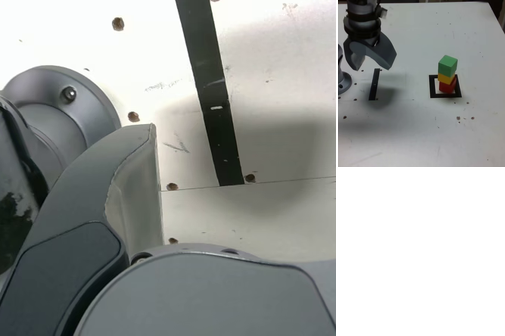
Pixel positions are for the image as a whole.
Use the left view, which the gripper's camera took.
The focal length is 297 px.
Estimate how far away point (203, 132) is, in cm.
22.2
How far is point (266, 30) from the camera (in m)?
0.177
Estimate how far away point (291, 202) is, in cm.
23.6
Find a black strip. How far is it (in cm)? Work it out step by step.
Pixel: (208, 87)
Endpoints: (196, 86), (225, 80)
Apparent size = sqrt((225 - 196)^2 + (86 - 80)^2) = 30 px
Real size: about 2.0 cm
Distance from the camera = focal length * real size / apparent size = 297 * 2.0 / 30 = 19.8 cm
